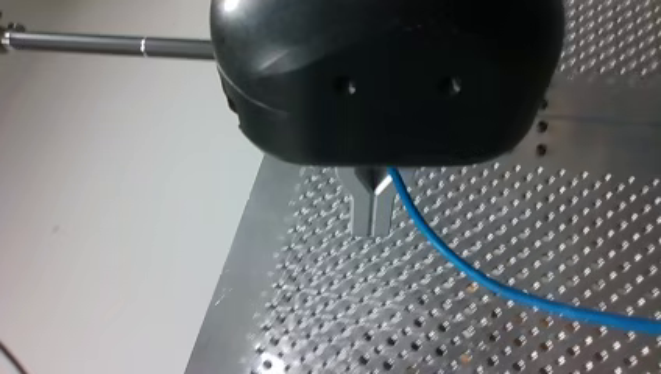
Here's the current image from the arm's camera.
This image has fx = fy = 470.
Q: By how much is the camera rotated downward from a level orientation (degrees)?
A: 56
